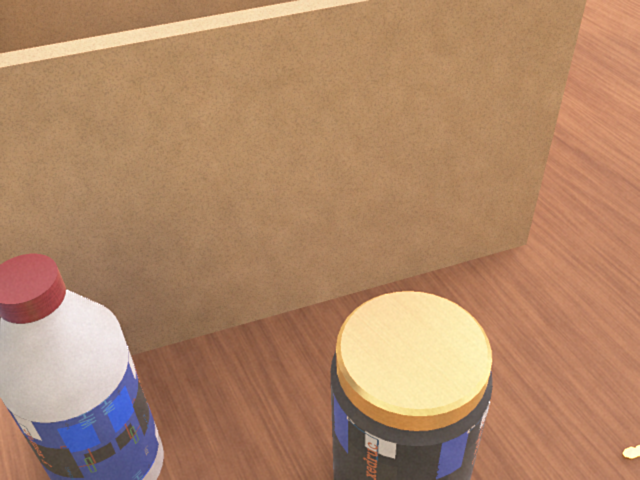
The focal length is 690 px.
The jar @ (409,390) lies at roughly 28.2cm from the camera.
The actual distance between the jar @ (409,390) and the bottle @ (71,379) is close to 15.2cm.
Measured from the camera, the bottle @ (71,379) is 31.2cm away.
